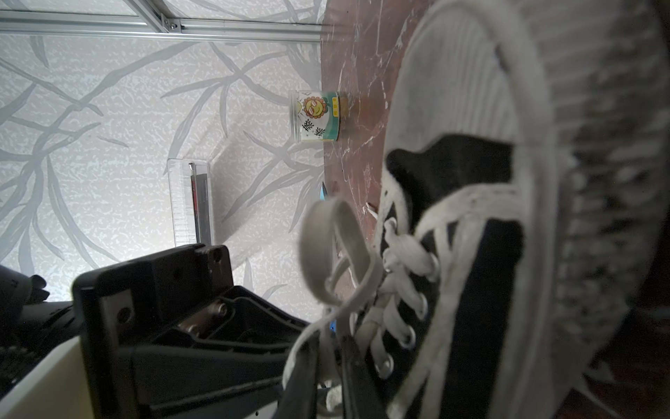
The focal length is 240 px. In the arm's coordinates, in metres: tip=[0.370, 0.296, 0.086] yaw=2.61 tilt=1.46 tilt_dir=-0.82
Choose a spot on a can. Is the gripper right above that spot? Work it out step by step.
Can: pixel (316, 116)
Spot straight below the gripper: (330, 345)
Gap right in the image ≈ -0.336 m
Gap up in the image ≈ 0.142 m
Image right, in the arm's axes = (cos(yaw), sin(yaw)) = (cos(2.61), sin(2.61)) = (-0.862, 0.507)
Image up, in the arm's axes = (-sin(yaw), cos(yaw)) = (-0.507, -0.862)
Move = gap right × image right + gap up × image up = -0.336 × (-0.862, 0.507) + 0.142 × (-0.507, -0.862) = (0.218, -0.293) m
Target = tip + move = (0.370, 0.296) + (0.218, -0.293) = (0.588, 0.003) m
Length of the move = √(0.218² + (-0.293)²) = 0.365 m
Lined up (within 0.02 m)? 0.365 ≥ 0.02, so no
